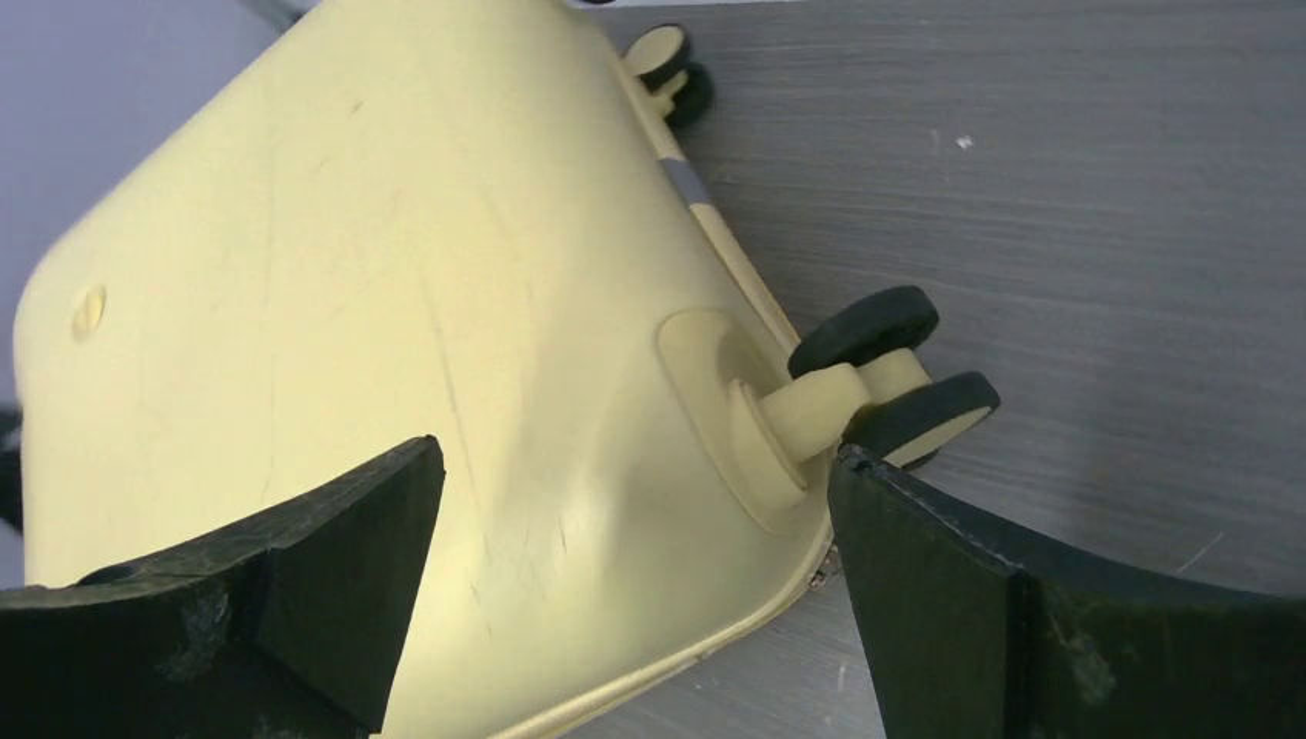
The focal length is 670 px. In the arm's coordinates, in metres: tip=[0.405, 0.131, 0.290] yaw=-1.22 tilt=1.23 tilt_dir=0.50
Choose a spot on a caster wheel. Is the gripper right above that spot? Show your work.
Caster wheel: at (886, 324)
Spot straight below the gripper: (717, 496)
Error right in the picture ≈ 0.054 m
Error up in the picture ≈ 0.056 m
Picture right, in the arm's axes = (cos(yaw), sin(yaw)) = (cos(-1.22), sin(-1.22)) = (0.344, -0.939)
Picture up, in the arm's axes = (-sin(yaw), cos(yaw)) = (0.939, 0.344)
Move = error right × picture right + error up × picture up = 0.054 × (0.344, -0.939) + 0.056 × (0.939, 0.344) = (0.071, -0.031) m
Target = tip + move = (0.405, 0.131) + (0.071, -0.031) = (0.476, 0.100) m
Distance to move = √(0.071² + (-0.031)²) = 0.077 m
Lined up (within 0.02 m)? 0.077 ≥ 0.02, so no
